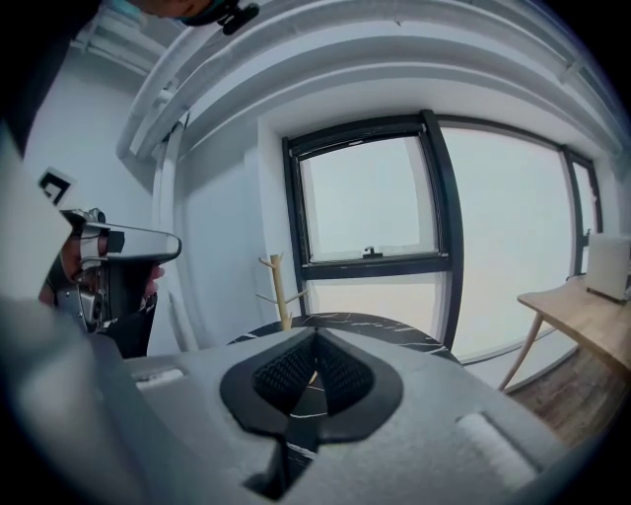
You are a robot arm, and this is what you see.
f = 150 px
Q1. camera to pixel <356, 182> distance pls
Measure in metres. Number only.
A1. 0.856

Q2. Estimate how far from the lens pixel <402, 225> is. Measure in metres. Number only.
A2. 0.809

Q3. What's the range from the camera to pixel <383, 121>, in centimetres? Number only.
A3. 69.1

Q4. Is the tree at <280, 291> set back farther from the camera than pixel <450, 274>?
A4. No.

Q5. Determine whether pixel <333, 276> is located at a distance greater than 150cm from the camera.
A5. No.

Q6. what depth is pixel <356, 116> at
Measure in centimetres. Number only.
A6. 70.7

